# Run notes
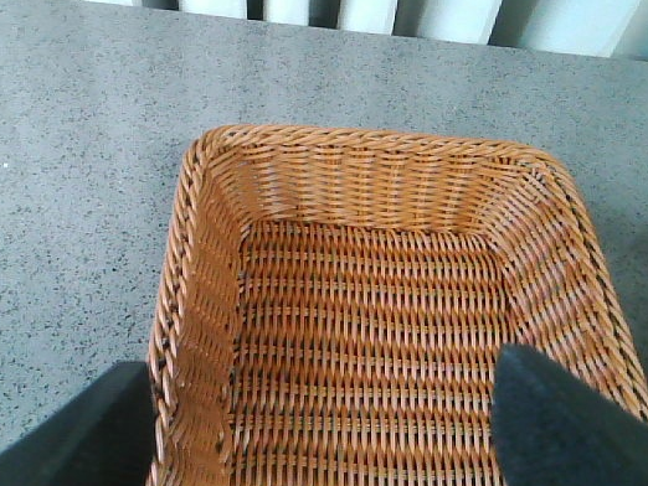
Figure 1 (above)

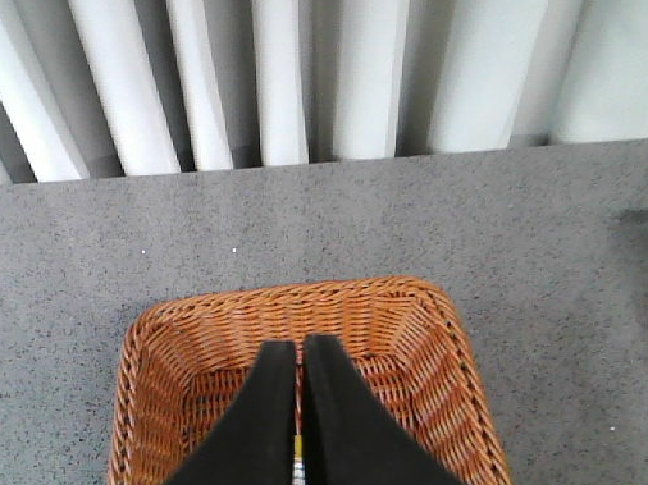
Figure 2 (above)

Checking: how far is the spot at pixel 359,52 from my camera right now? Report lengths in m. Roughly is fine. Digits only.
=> 0.57
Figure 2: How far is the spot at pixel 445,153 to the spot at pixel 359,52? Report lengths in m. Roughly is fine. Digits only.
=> 0.17
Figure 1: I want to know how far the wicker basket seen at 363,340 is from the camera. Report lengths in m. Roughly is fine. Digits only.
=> 0.37
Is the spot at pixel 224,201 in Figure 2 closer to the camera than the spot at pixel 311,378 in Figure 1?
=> No.
